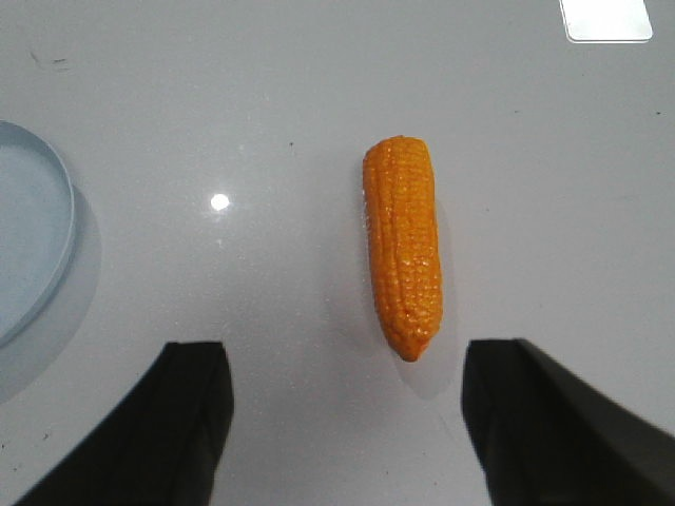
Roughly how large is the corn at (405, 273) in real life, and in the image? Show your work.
Actual span ≈ 13.3 cm
Endpoints: (394, 137), (413, 360)
Span in the image = √((413 - 394)² + (360 - 137)²) = 224 px
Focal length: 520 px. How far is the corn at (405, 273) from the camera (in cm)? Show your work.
Distance from the camera = focal length × actual span / span in the image = 520 × 13.3 / 224 = 30.9 cm
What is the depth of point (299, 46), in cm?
40.8
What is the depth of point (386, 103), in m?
0.381
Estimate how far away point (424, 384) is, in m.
0.295
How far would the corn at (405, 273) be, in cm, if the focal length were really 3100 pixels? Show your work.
Distance from the camera = focal length × actual span / span in the image = 3100 × 13.3 / 224 = 184.1 cm
